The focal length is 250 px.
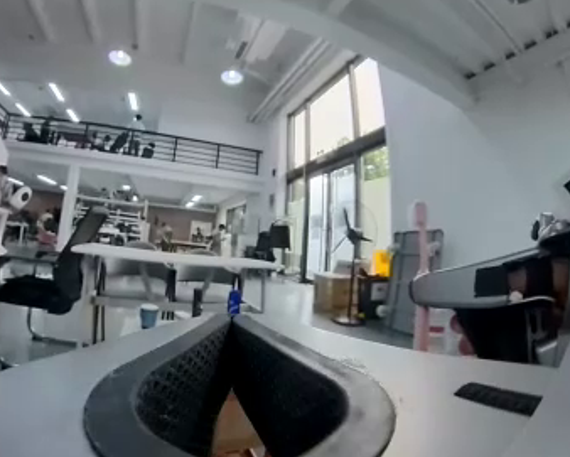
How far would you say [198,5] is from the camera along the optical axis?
3799mm

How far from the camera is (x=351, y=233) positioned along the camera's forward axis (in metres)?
3.044

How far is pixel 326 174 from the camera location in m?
5.197

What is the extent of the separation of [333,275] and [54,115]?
778.4 centimetres

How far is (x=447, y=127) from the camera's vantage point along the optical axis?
2.605 metres

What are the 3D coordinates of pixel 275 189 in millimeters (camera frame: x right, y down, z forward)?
(-214, -960, 6314)

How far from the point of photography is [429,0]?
4.450ft

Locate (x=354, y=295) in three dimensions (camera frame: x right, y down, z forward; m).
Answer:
(0.942, 0.902, 3.470)

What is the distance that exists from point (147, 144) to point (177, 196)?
5.612ft

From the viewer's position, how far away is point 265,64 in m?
5.512

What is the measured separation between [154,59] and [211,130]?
8.553 ft

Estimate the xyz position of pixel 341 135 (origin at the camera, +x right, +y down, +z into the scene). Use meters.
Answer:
(1.126, -1.735, 4.725)

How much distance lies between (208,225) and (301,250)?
285.6 cm

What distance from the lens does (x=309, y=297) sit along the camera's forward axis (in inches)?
168.61

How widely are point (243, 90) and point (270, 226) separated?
405.5 centimetres

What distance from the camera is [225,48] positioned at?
511.9 centimetres

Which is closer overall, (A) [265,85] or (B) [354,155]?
(B) [354,155]

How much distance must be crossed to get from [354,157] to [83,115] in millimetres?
6771

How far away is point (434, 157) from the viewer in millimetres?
2775

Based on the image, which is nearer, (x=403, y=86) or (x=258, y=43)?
(x=403, y=86)

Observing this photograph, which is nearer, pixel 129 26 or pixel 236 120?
pixel 129 26
